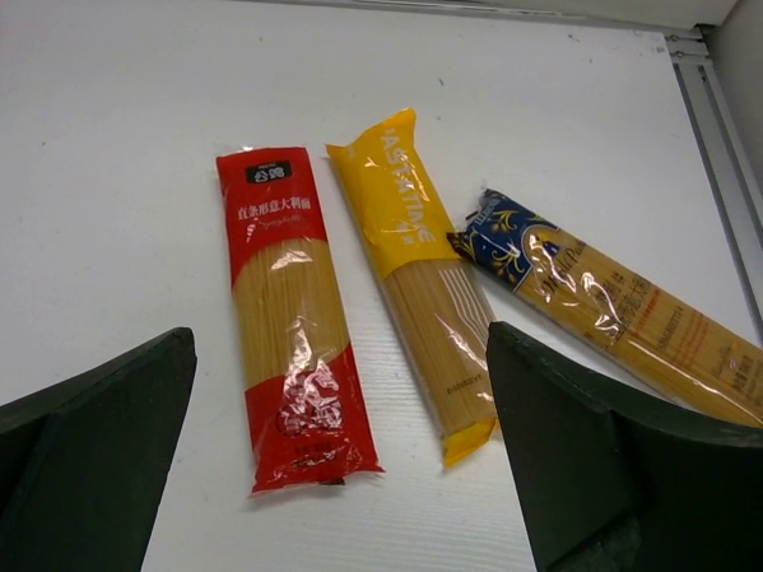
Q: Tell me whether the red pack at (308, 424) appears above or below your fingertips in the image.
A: below
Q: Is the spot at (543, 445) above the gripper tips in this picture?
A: no
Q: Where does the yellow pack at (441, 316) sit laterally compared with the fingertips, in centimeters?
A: 6.8 centimeters right
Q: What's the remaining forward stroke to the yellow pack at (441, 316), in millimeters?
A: 133 millimeters
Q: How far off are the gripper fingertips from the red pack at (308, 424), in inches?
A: 8.2 inches
